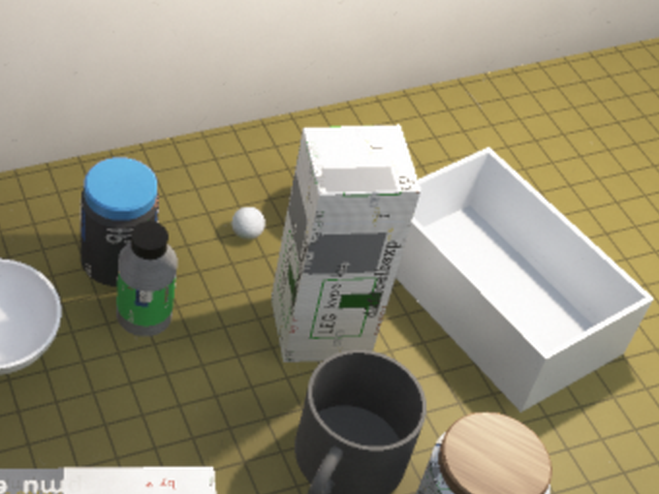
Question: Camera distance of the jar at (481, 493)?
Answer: 91.1 cm

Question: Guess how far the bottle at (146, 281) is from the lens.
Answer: 101.0 cm

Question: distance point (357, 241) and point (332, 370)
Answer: 10.9 cm

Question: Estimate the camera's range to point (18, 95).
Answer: 131.8 cm

